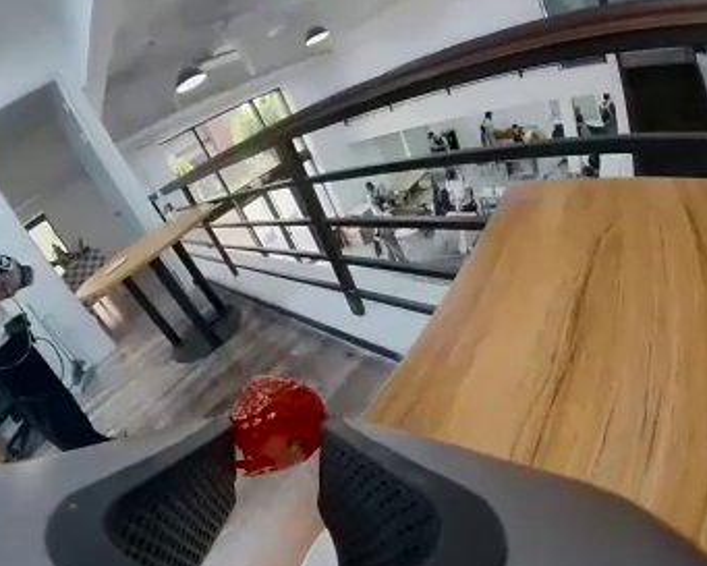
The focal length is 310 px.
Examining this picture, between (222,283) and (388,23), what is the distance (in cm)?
537.9

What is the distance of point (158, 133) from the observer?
405.0 cm

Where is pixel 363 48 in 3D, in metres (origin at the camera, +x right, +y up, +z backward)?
(0.377, 4.382, -5.195)

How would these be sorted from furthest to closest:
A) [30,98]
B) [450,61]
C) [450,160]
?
[30,98] > [450,160] > [450,61]

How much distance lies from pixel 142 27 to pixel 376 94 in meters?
4.200

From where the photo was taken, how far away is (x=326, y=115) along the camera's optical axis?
2.590 feet

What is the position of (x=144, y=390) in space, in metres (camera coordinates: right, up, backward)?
(-1.183, -0.645, -1.506)

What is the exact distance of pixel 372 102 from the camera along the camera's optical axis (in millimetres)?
688

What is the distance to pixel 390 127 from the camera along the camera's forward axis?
5.995 m

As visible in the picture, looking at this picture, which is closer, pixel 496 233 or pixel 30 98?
pixel 496 233

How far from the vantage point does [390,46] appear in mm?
4903

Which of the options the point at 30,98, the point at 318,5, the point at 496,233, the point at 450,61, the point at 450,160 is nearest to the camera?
the point at 496,233

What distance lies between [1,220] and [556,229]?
286.3cm

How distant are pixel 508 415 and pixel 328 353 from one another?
118.0cm

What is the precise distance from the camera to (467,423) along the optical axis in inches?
8.51

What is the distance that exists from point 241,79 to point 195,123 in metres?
1.089

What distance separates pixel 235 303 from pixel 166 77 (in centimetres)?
401.8

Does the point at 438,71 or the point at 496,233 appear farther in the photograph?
the point at 438,71

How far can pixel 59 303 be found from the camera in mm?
1835

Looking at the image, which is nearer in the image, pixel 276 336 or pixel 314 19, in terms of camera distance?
pixel 276 336

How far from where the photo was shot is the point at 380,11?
4.638 metres

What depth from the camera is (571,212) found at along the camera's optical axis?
0.366 m

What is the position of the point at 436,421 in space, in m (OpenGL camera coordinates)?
(0.063, -0.101, -0.225)
